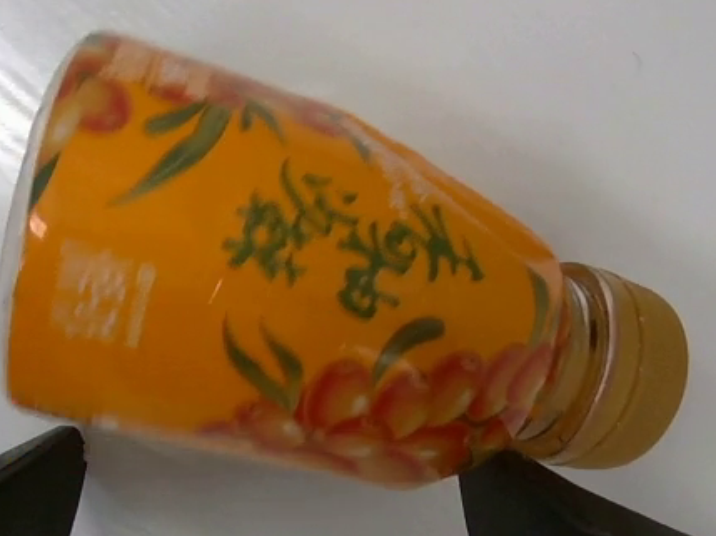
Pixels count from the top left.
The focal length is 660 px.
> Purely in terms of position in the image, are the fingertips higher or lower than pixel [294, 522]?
Higher.
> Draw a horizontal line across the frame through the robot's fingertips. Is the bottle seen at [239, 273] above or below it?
Above.
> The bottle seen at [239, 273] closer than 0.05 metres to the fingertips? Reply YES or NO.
NO.
